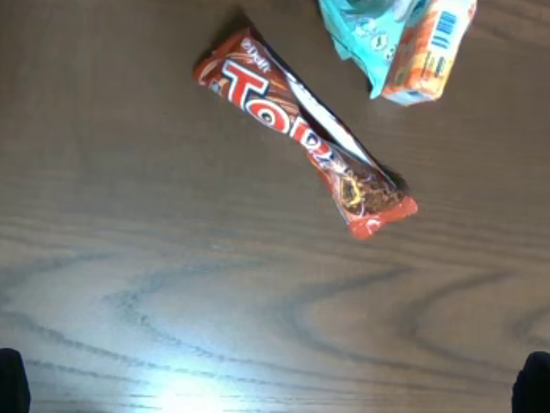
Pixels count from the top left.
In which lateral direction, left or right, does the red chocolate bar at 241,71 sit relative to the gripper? Left.
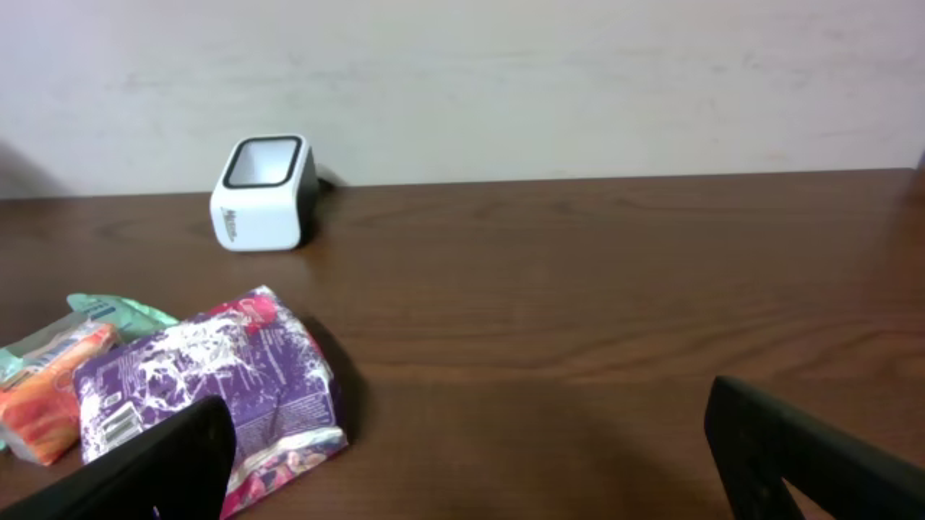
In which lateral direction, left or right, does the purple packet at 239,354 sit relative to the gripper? Left.
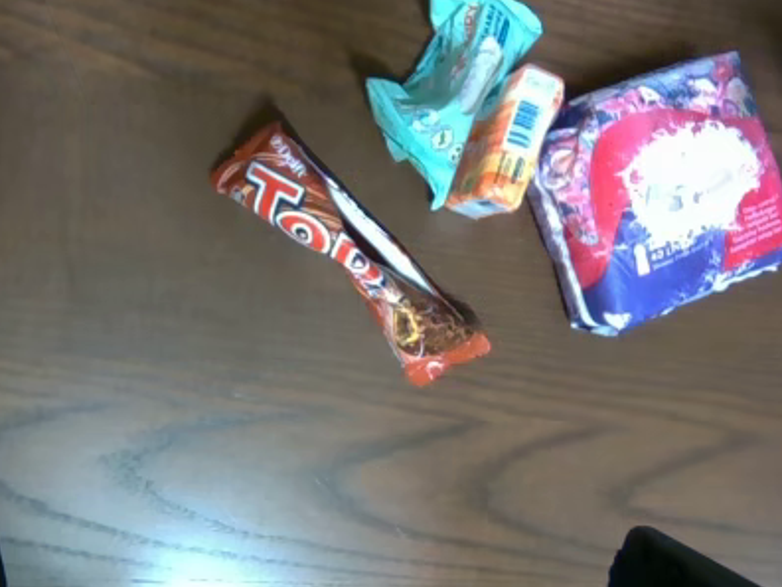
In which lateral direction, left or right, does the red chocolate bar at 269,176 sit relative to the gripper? Left.
